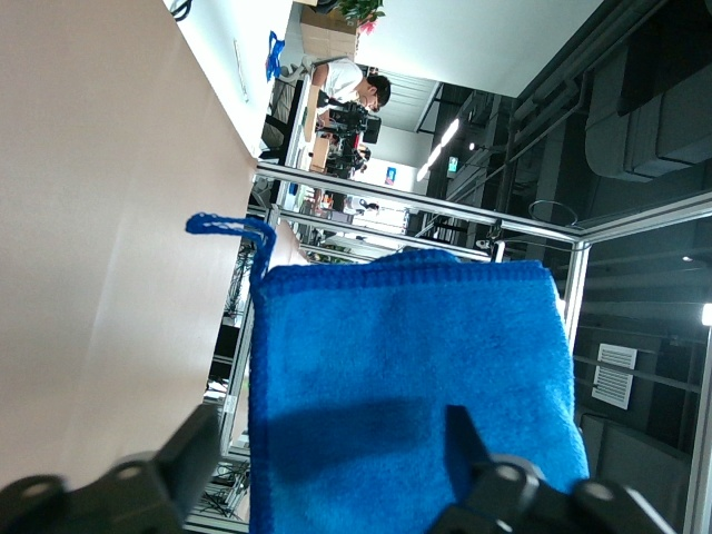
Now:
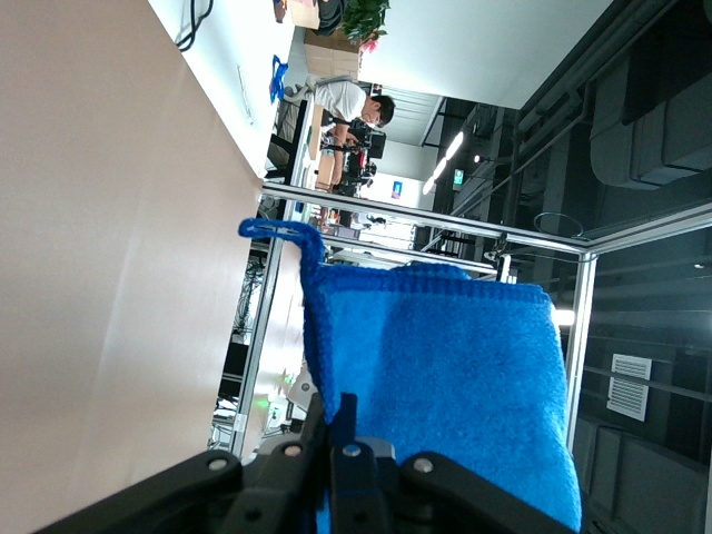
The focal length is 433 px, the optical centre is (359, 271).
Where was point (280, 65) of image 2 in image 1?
[277, 41]
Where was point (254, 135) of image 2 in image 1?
[249, 113]
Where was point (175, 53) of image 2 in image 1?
[170, 23]
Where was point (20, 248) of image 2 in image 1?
[8, 219]
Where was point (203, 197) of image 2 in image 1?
[196, 175]
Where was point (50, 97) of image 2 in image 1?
[39, 61]
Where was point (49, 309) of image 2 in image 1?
[39, 283]
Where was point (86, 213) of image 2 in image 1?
[77, 185]
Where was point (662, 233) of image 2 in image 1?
[654, 223]
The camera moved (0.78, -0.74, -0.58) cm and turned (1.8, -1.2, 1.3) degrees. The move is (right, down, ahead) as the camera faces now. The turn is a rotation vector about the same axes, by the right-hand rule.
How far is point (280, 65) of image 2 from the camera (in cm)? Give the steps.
Same point in image 1: (277, 41)
Lens distortion: small
With the camera's turn undone = (277, 41) rotated by (-1.8, 1.2, -1.3) degrees = (283, 61)
Disparity in y = 61 - 65 = -4 px, too small to triangulate
Estimated depth ~ 133.3 cm
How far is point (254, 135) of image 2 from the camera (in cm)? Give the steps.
Same point in image 1: (249, 113)
Lens distortion: small
With the camera's turn undone = (249, 113) rotated by (-1.8, 1.2, -1.3) degrees = (256, 131)
Disparity in y = 131 - 135 = -4 px, too small to triangulate
Estimated depth ~ 120.3 cm
